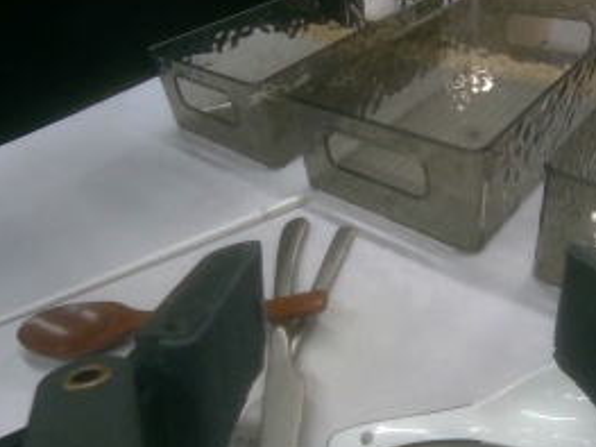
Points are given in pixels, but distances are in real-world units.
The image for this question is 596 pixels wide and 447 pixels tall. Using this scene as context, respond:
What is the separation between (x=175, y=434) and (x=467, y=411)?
0.17 meters

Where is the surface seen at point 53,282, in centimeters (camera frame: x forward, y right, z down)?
(36.1, -16.5, 4.1)

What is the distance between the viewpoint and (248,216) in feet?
1.23

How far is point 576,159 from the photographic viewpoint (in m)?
0.26

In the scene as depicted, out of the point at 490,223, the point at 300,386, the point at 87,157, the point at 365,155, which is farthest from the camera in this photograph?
the point at 87,157

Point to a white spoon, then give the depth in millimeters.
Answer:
[488,423], 205 millimeters

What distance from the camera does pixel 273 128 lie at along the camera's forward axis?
1.307 feet

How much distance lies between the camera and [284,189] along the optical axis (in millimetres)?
395

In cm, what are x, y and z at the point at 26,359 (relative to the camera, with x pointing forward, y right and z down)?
(31.0, -15.8, 8.0)

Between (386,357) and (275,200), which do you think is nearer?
(386,357)

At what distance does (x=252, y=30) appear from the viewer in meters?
0.53

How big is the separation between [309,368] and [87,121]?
414 mm

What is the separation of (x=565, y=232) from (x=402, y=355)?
0.11 meters

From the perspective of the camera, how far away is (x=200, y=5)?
982 mm

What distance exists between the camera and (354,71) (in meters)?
0.39

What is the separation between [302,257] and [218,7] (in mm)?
832

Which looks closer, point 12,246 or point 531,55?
point 12,246

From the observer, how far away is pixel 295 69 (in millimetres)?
391
